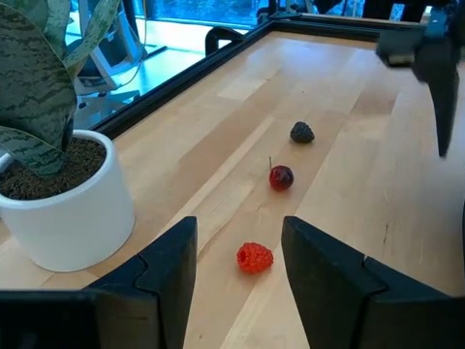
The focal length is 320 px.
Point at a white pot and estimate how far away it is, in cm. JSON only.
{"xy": [70, 228], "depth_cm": 21.7}
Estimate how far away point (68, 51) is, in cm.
19.0
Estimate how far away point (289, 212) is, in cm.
27.9
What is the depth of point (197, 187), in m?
0.310
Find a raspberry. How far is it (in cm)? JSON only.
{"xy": [255, 258], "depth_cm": 22.9}
